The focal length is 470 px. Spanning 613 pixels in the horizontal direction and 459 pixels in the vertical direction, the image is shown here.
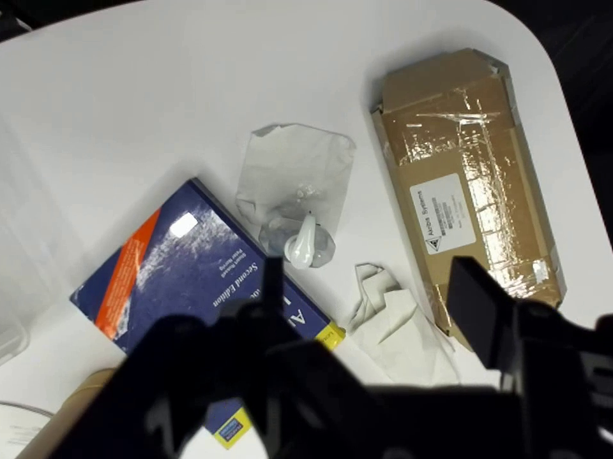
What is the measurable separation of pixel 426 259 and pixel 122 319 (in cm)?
32.9

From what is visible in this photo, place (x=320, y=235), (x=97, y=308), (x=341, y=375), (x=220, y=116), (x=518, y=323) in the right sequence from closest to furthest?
(x=341, y=375) → (x=518, y=323) → (x=320, y=235) → (x=97, y=308) → (x=220, y=116)

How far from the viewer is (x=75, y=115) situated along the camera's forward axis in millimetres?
493

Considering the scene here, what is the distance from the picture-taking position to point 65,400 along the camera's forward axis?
20.01 inches

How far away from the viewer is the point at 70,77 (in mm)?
490

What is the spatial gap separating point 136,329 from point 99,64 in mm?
285

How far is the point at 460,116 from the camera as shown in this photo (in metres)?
0.488

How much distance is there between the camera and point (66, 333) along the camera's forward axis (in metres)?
0.518

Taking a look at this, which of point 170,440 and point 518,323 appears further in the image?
point 518,323

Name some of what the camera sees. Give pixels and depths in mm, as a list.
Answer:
- spout [308,224]: 373 mm
- pump [301,250]: 367 mm

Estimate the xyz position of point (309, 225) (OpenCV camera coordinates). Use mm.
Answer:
(2, -3, 374)

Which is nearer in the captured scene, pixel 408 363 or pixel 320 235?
pixel 320 235

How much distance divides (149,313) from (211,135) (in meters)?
0.203

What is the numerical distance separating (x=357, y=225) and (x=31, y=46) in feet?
1.325

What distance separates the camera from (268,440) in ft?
0.354

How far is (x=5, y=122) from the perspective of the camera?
48.9 cm

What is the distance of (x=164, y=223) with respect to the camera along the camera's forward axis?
468 millimetres

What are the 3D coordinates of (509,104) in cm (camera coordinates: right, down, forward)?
(20.6, -12.8, 49.0)
